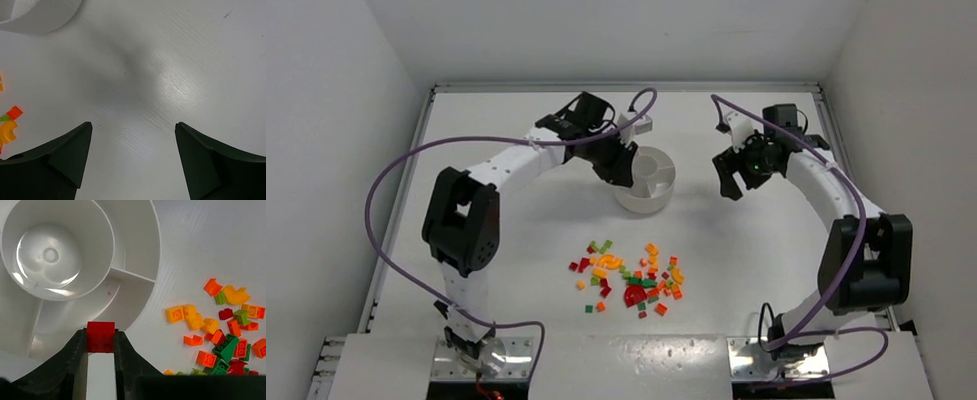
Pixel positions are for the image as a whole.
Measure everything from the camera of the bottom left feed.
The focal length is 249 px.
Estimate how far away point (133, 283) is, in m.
0.212
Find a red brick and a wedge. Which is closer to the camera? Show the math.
Red brick: pixel (100, 333), depth ≈ 14.1 cm
Wedge: pixel (73, 313), depth ≈ 24.8 cm
Depths: 14.1 < 24.8
Closer to the camera: red brick
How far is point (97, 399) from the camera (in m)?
0.277
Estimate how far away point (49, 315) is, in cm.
23.7
